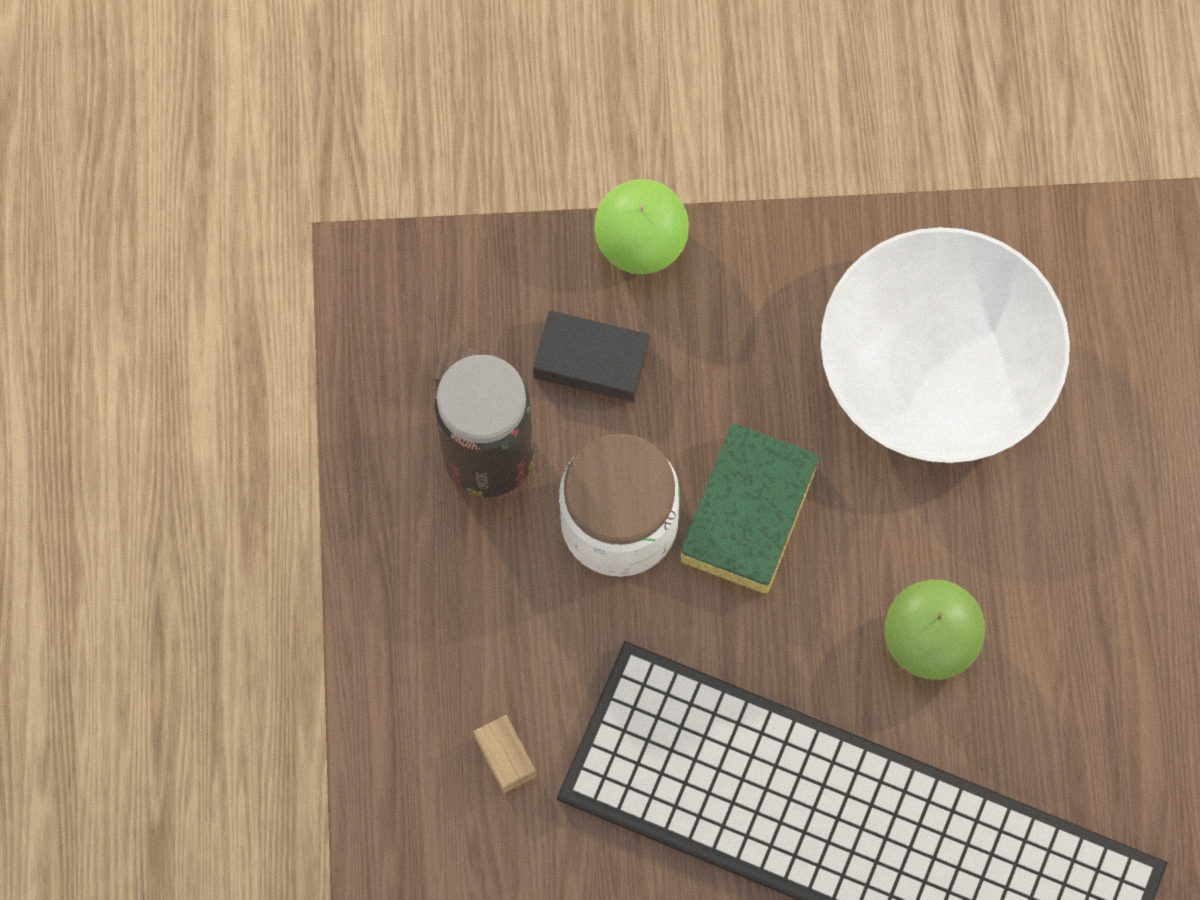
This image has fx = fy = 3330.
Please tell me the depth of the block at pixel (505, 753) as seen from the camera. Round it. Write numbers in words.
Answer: Two hundred forty-seven centimetres.
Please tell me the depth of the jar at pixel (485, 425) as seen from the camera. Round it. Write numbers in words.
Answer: Two hundred forty-one centimetres.
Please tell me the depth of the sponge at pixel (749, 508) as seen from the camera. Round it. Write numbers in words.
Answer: Two hundred fifty-one centimetres.
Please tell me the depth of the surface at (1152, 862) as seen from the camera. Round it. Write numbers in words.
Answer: Two hundred forty-five centimetres.
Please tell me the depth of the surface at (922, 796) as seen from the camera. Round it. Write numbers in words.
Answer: Two hundred forty-six centimetres.
